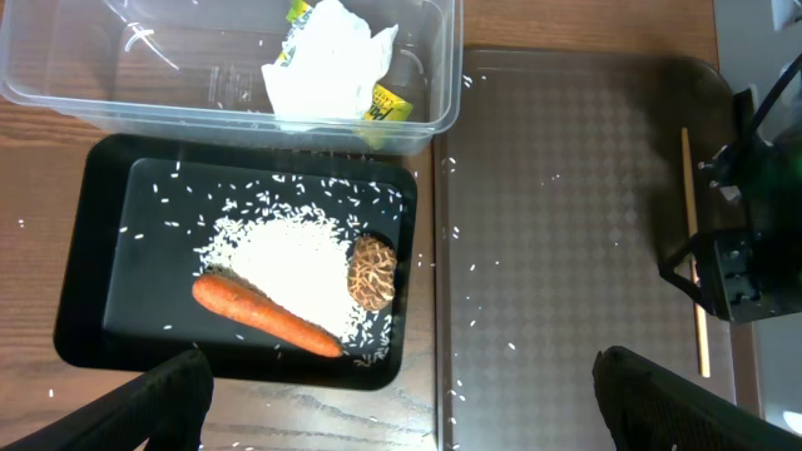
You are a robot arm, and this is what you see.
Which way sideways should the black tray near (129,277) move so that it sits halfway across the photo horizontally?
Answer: Right
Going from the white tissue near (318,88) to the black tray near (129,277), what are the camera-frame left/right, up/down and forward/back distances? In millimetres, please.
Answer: Left by 170 mm / down by 161 mm / forward by 13 mm
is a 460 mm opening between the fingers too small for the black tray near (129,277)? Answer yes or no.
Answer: No
